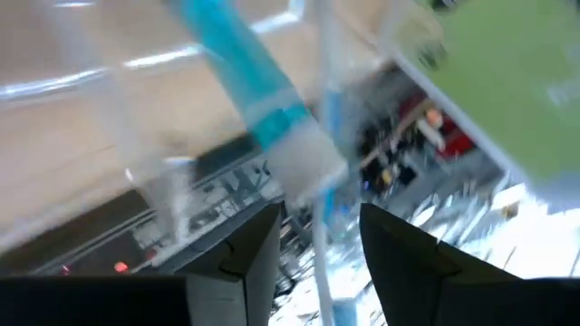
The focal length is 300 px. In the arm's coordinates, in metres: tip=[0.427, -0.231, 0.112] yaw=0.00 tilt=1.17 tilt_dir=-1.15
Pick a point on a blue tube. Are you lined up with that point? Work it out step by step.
Blue tube: pixel (255, 81)
Going straight down, the gripper lands at: (153, 39)
Offset right in the image ~ 0.014 m
Offset up in the image ~ 0.017 m, after correcting for the viewing angle (in raw pixels, the point is below the landing spot)
Image right, in the arm's axes = (cos(yaw), sin(yaw)) = (cos(0.00), sin(0.00)) = (1.000, 0.000)
Image up, in the arm's axes = (-sin(yaw), cos(yaw)) = (0.000, 1.000)
Move = offset right * image right + offset up * image up = 0.014 * (1.000, 0.000) + 0.017 * (0.000, 1.000) = (0.014, 0.017) m
Target = tip + move = (0.427, -0.231) + (0.014, 0.017) = (0.441, -0.214) m
Distance to move = sqrt(0.014**2 + 0.017**2) = 0.022 m
Lined up (within 0.02 m)? 0.022 >= 0.02, so no
